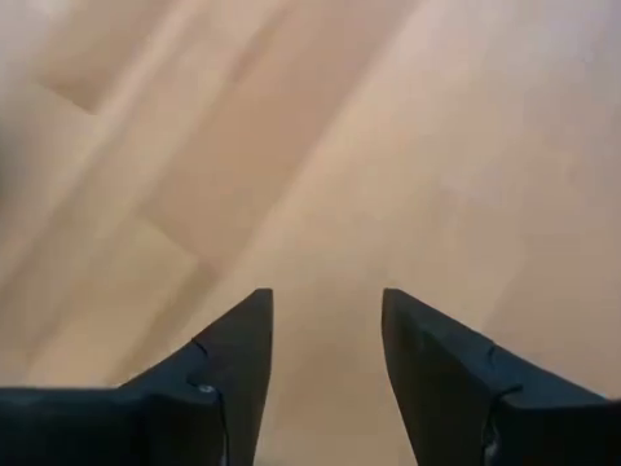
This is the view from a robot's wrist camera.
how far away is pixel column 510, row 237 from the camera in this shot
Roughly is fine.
167 millimetres
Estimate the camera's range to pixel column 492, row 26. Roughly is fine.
185 millimetres
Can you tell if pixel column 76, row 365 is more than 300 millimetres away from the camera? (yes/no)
no
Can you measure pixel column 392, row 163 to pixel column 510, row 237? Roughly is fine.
53 millimetres
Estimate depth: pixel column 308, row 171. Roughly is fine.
170 millimetres
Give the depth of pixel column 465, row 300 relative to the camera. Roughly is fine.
162 millimetres
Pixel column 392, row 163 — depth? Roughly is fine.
171 millimetres
